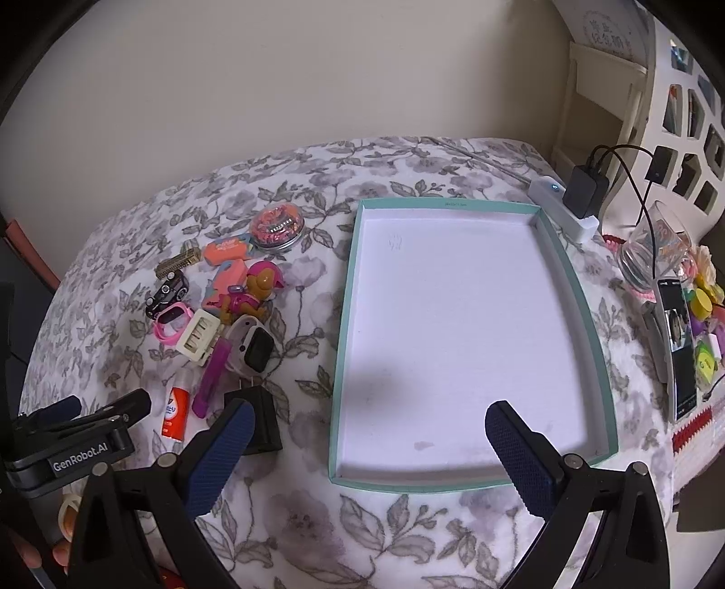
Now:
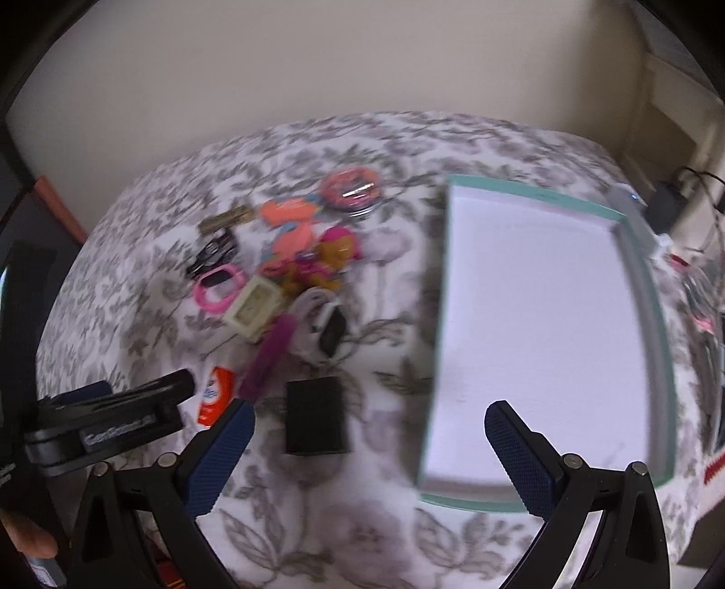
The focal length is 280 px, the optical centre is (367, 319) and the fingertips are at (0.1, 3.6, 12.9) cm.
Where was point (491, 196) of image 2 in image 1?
[399, 214]
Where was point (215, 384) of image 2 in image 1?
[173, 402]
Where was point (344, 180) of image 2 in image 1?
[270, 218]
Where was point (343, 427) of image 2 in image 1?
[273, 429]
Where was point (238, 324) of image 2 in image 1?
[188, 352]
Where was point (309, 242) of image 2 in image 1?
[242, 276]
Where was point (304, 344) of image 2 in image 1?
[236, 362]
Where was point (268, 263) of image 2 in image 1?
[210, 298]
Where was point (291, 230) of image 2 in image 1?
[228, 267]
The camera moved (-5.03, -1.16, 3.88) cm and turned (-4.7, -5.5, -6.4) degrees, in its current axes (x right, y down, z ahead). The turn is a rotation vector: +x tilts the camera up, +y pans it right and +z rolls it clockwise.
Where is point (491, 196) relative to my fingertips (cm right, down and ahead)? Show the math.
In image 1: (399, 214)
Lens distortion: too large to triangulate
Estimated depth ≈ 26.4 cm
Right of the camera ≈ 13.6 cm
Down from the camera ≈ -13.4 cm
Offset = (right, down, depth) - fingertips = (13.6, -13.4, 26.4) - (0.1, 3.6, 12.9) = (13.5, -17.0, 13.5) cm
Between the fingers? no
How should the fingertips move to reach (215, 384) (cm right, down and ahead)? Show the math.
In image 1: (173, 402)
Lens distortion: too large to triangulate
Estimated depth ≈ 20.1 cm
Right of the camera ≈ -12.5 cm
Down from the camera ≈ 5.4 cm
Offset = (right, down, depth) - fingertips = (-12.5, 5.4, 20.1) - (0.1, 3.6, 12.9) = (-12.6, 1.8, 7.2) cm
Between the fingers? no
